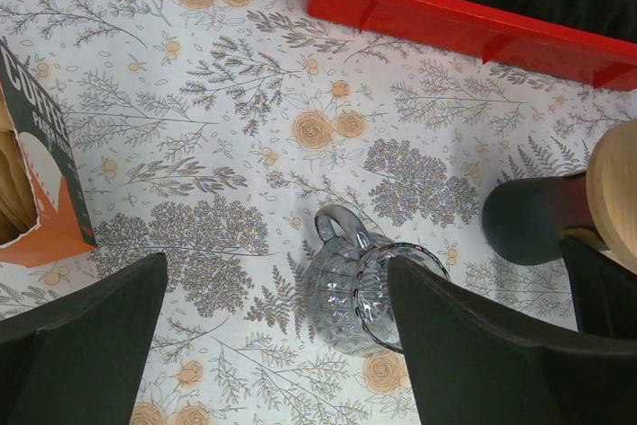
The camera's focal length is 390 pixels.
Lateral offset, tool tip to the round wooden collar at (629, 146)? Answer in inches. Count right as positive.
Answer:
+9.7
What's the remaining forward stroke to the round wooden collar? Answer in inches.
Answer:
5.0
